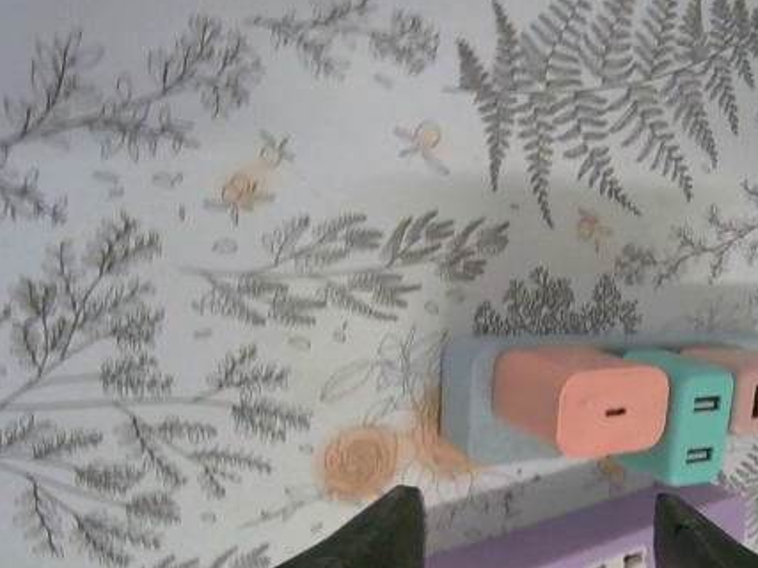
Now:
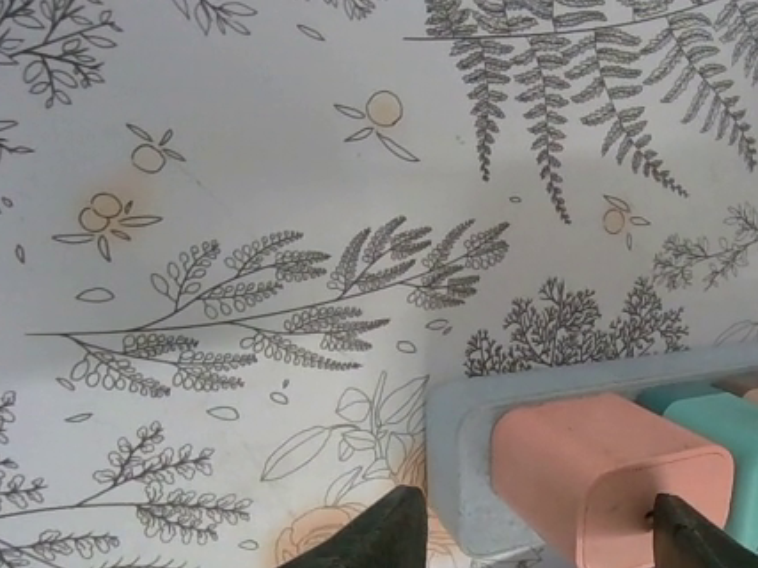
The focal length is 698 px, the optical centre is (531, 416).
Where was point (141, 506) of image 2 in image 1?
[235, 407]
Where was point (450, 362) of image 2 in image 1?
[462, 323]
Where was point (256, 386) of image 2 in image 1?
[324, 325]
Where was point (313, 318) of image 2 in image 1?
[368, 279]
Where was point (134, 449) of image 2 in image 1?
[236, 363]
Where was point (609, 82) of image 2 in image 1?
[584, 128]
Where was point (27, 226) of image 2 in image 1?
[189, 195]
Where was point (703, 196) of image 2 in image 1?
[652, 216]
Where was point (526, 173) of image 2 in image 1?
[523, 188]
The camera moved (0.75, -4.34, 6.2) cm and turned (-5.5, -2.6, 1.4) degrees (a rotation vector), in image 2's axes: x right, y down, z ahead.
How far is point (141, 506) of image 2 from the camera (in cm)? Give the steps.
In image 1: (235, 407)
Lens distortion: small
With the camera's turn undone = (235, 407) rotated by (5.5, 2.6, -1.4) degrees = (269, 347)
Shift in y = 347 - 506 = -159 px
Pixels from centre = 347 - 416 = -69 px
Depth = (focal length · move down - pixels from centre · move ahead) / shift = (698 · (-4.34) - (-69) · 6.2) / (-159) = (-3029.32 - (-427.8)) / (-159) = -2601.52 / (-159) = 16.4 cm
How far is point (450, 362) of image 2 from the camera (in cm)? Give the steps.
In image 1: (462, 323)
Lens distortion: small
With the camera's turn undone = (462, 323) rotated by (5.5, 2.6, -1.4) degrees = (490, 256)
Shift in y = 256 - 362 = -106 px
Pixels from centre = 256 - 416 = -160 px
Depth = (focal length · move down - pixels from centre · move ahead) / shift = (698 · (-4.34) - (-160) · 6.2) / (-106) = (-3029.32 - (-992)) / (-106) = -2037.32 / (-106) = 19.2 cm
